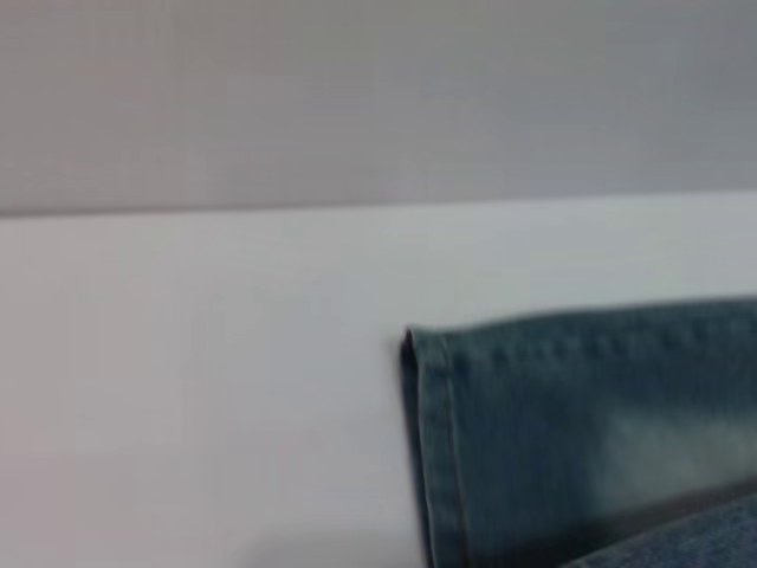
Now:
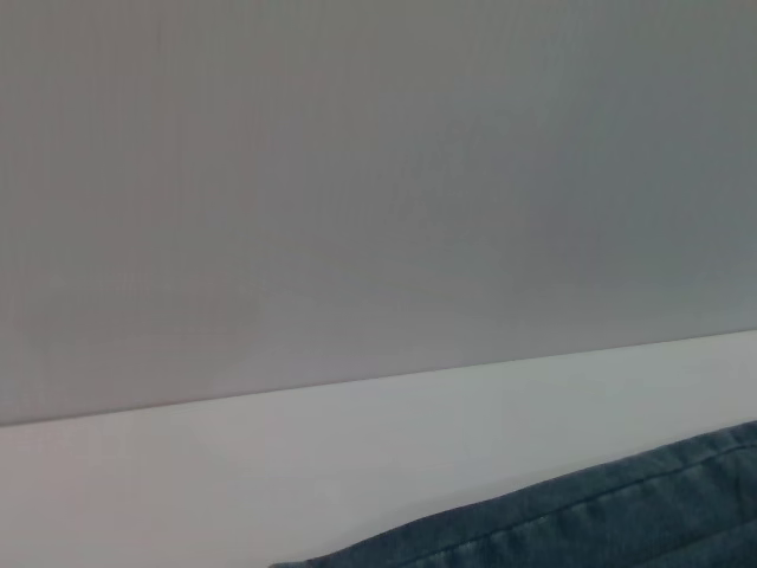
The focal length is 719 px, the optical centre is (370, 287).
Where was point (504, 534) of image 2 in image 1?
[608, 337]
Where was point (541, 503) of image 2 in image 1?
[646, 319]
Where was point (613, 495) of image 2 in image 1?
[715, 320]
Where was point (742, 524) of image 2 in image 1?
out of view
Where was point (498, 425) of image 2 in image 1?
[618, 256]
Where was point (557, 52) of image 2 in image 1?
out of view
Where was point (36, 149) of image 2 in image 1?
out of view
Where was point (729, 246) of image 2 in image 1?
out of view
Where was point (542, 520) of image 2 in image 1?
[645, 331]
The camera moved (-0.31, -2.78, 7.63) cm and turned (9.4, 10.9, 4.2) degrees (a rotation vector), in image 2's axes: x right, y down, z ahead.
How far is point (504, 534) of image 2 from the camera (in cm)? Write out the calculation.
Match in image 1: (608, 337)
Lens distortion: small
Without the rotation = (608, 337) rotated by (-9.4, -10.9, -4.2) degrees = (474, 441)
Parallax in y = 441 − 534 = -93 px
Pixels from centre = 441 − 287 = 154 px
Depth = (focal length × move down − pixels from centre × move ahead) / parallax = (719 × (-2.78) − 154 × 7.63) / (-93) = (-1998.82 − 1175.02) / (-93) = -3173.84 / (-93) = 34.1 cm
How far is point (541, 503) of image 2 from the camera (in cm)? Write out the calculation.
Match in image 1: (646, 319)
Lens distortion: small
Without the rotation = (646, 319) rotated by (-9.4, -10.9, -4.2) degrees = (507, 420)
Parallax in y = 420 − 503 = -83 px
Pixels from centre = 420 − 287 = 133 px
Depth = (focal length × move down − pixels from centre × move ahead) / parallax = (719 × (-2.78) − 133 × 7.63) / (-83) = (-1998.82 − 1014.79) / (-83) = -3013.61 / (-83) = 36.3 cm
